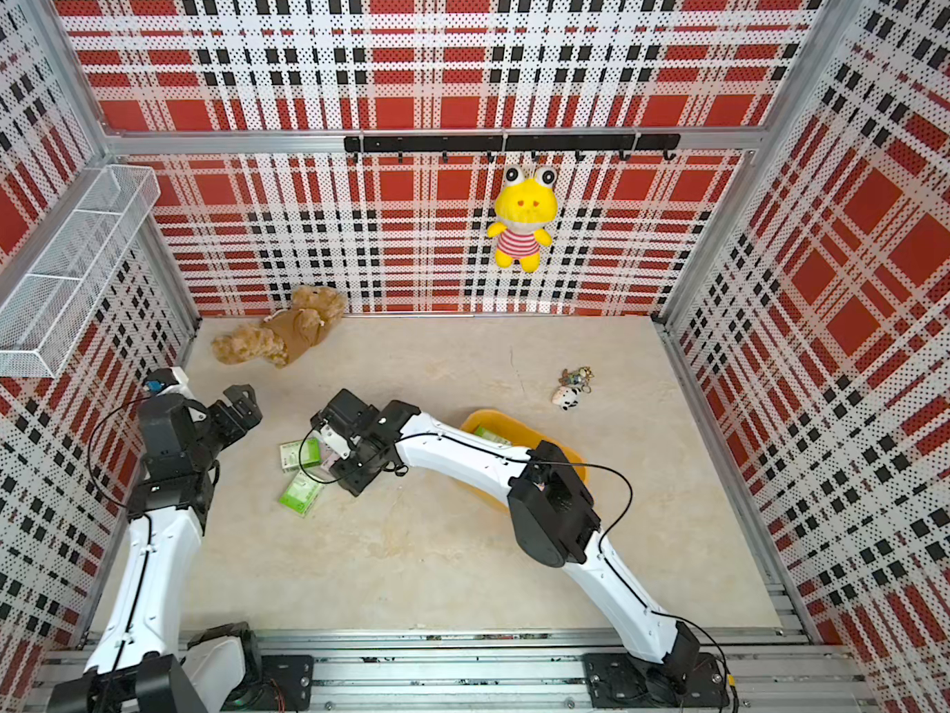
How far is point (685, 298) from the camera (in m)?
1.19
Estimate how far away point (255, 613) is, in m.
0.82
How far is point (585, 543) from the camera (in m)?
0.61
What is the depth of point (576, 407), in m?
1.07
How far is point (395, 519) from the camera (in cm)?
91.9
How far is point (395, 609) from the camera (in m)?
0.82
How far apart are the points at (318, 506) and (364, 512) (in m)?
0.09
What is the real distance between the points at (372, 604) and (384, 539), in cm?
10.8
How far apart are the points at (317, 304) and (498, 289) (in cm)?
44.6
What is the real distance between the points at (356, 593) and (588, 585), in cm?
39.2
